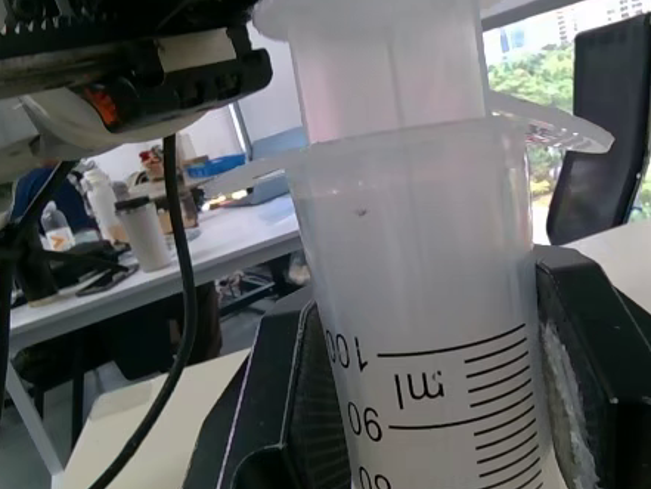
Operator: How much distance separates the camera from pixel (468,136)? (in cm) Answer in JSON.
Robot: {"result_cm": 7.4}
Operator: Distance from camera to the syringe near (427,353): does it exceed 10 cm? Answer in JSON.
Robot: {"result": false}
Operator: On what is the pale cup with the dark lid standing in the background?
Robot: On a white table
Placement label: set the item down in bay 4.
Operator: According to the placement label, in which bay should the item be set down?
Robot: The item should be set down in bay 4.
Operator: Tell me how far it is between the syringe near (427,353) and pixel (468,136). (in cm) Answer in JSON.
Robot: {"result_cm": 2.9}
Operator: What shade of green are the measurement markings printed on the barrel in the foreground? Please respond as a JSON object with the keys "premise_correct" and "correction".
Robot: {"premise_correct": false, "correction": "The measurement markings are black, not green."}
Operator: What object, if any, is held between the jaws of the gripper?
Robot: A large plastic syringe
